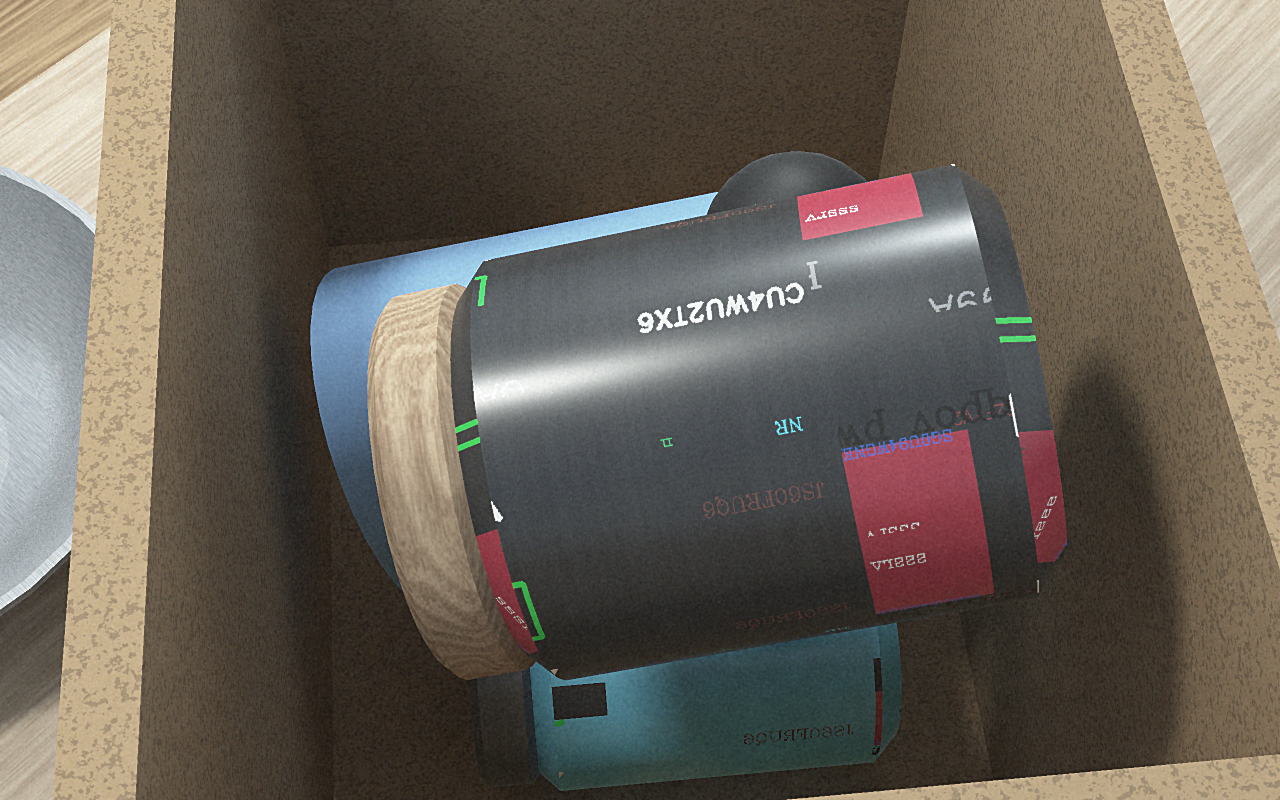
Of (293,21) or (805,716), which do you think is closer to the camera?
(805,716)

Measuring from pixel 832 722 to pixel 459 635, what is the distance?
165 millimetres

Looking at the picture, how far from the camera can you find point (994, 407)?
29.8 cm

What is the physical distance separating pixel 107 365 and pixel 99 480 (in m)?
0.022

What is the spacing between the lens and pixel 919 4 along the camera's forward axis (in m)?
0.516

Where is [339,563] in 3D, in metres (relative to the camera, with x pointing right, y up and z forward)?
(-0.086, -0.047, 0.537)

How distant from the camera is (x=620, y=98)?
55.2cm

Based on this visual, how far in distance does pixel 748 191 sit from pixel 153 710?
158 millimetres

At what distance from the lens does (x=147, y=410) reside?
0.308 m

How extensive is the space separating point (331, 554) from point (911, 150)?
0.204 metres

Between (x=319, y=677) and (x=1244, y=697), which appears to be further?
(x=319, y=677)

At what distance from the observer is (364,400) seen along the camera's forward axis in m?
0.418

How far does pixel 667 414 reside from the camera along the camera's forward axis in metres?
0.305

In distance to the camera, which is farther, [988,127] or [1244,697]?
[988,127]

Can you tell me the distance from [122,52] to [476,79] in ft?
0.647

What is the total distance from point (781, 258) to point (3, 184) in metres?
0.332

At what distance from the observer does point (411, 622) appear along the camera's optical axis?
0.527 metres

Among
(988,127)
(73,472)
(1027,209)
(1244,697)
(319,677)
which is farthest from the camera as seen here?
(73,472)

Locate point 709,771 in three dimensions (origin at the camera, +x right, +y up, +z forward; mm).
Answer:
(18, -94, 473)

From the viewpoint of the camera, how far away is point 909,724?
511 mm

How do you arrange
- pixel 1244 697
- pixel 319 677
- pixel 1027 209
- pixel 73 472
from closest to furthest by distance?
pixel 1244 697 < pixel 1027 209 < pixel 319 677 < pixel 73 472

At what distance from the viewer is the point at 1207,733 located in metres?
0.332

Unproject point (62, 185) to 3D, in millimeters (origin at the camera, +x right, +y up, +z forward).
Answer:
(-190, 70, 615)
